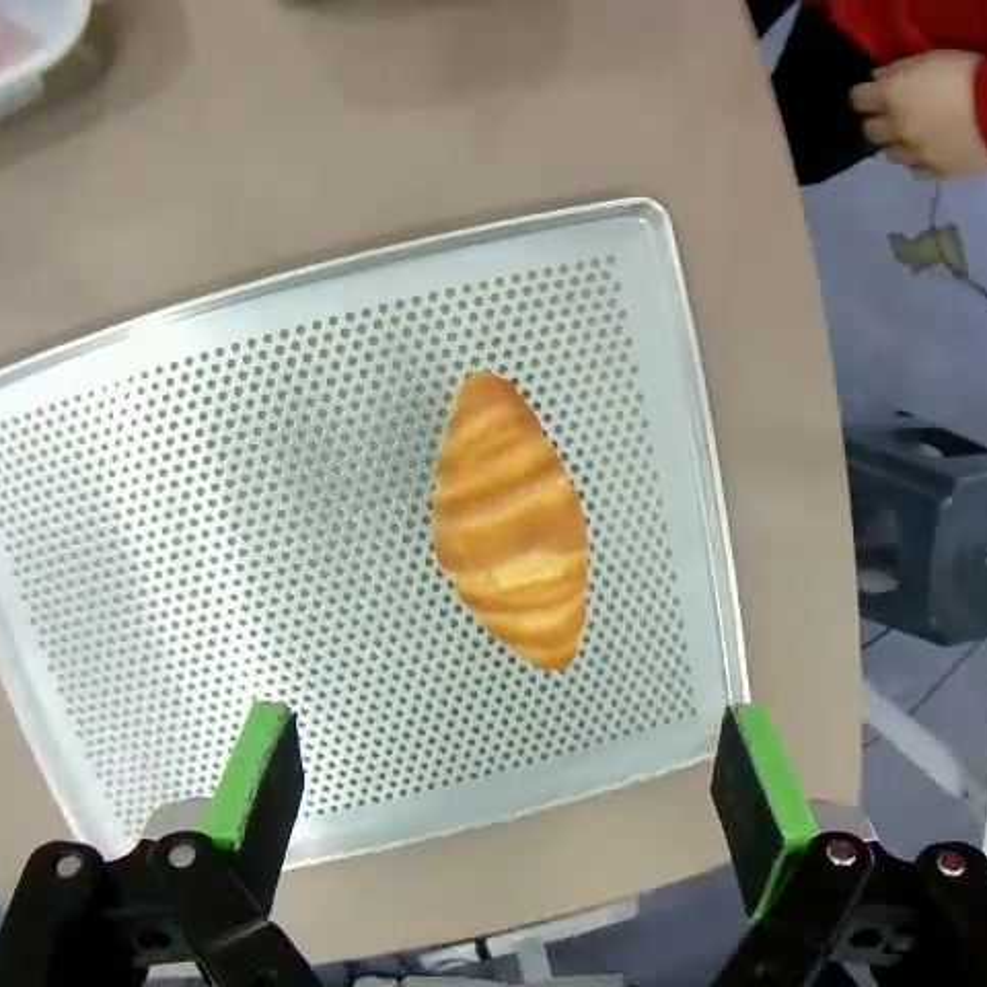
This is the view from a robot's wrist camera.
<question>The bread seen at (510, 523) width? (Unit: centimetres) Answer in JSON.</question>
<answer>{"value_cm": 6.8}</answer>
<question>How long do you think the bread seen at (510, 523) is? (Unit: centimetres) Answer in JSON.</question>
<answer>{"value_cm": 12.3}</answer>
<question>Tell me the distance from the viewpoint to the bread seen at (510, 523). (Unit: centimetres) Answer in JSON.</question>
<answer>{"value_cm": 32.3}</answer>
